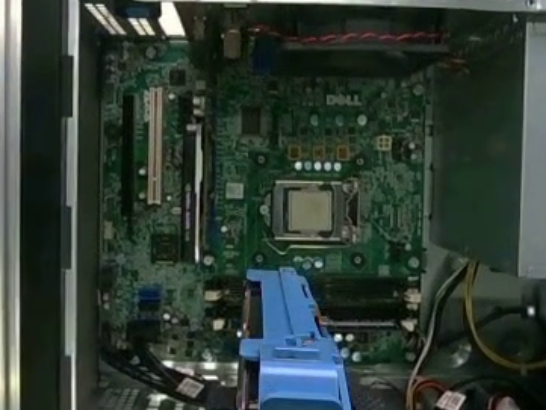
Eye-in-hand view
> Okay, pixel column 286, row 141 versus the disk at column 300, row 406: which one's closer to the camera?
It's the disk at column 300, row 406.
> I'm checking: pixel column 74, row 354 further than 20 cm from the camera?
yes
